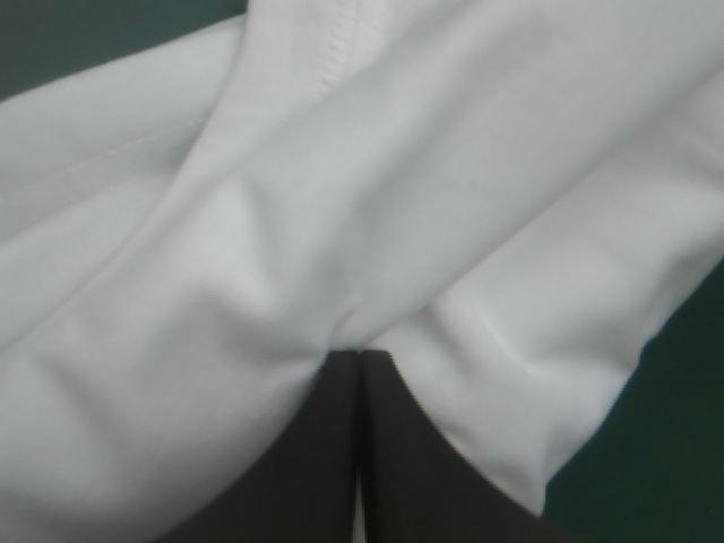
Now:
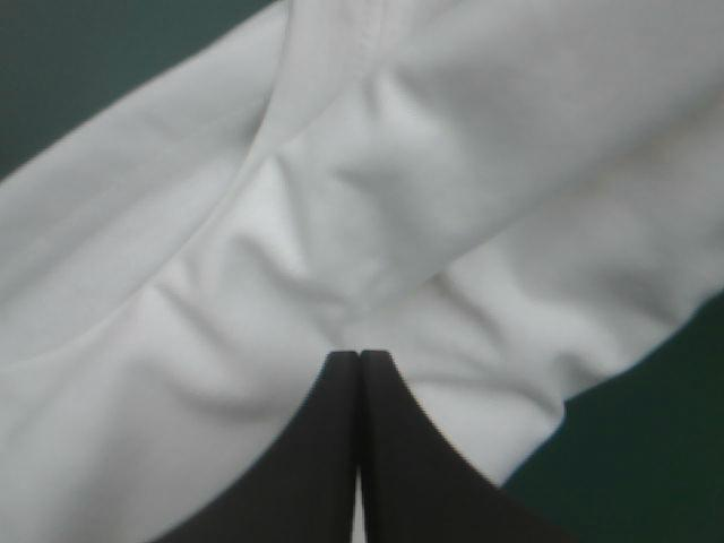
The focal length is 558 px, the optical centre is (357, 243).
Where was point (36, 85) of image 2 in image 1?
out of view
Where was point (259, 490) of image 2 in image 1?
on the gripper
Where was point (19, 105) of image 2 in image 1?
out of view
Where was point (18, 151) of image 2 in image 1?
out of view
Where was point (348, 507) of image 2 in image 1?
on the gripper
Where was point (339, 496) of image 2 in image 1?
on the gripper
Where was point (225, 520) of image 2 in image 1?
on the gripper
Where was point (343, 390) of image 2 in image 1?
on the gripper
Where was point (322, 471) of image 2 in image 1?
on the gripper
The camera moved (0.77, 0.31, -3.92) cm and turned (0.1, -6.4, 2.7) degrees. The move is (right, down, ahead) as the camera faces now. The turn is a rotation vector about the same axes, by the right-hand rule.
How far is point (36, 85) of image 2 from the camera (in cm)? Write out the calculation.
In image 1: out of view, so can't triangulate
Depth ≈ 14.2 cm
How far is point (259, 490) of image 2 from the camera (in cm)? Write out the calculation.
In image 1: it moves with the camera, so can't triangulate
Depth ≈ 6.9 cm
